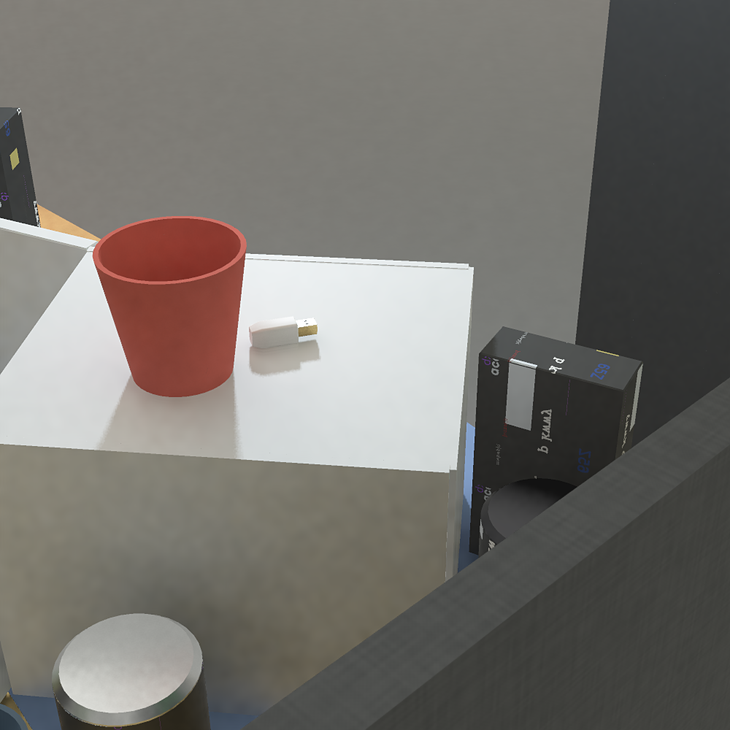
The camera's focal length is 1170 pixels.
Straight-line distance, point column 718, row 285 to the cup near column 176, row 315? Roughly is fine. 1556 mm.
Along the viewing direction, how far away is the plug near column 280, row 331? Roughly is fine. 678 mm.
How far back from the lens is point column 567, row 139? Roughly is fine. 3855 mm.
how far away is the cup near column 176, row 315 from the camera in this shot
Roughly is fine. 603 mm.
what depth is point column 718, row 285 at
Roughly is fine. 1989 mm.
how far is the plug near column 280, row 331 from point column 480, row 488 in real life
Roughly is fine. 189 mm.
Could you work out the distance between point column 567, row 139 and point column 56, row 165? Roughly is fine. 1654 mm.
